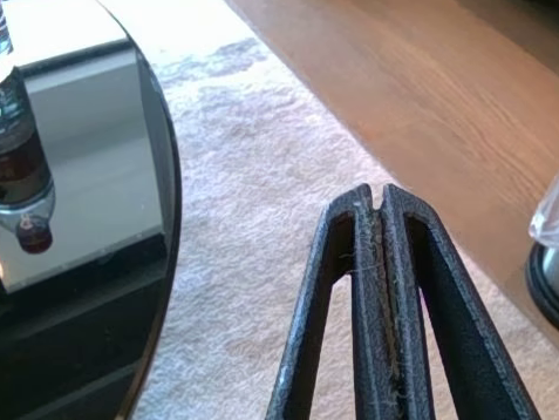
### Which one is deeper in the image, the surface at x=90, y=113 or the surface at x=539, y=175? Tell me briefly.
The surface at x=539, y=175, I'd say.

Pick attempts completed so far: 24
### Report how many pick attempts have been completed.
24 pick attempts

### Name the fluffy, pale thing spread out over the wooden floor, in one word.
Rug

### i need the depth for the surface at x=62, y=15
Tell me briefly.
About 65 centimetres.

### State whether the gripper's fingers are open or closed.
The gripper's fingers are closed, or very nearly so.

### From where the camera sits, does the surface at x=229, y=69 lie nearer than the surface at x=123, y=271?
no

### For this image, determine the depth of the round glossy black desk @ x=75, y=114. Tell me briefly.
Approximately 56 centimetres.

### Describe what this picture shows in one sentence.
A dark gripper reaches over a pale fluffy rug on a wooden floor, beside a glossy black rounded tabletop with a bottle of dark liquid on it.

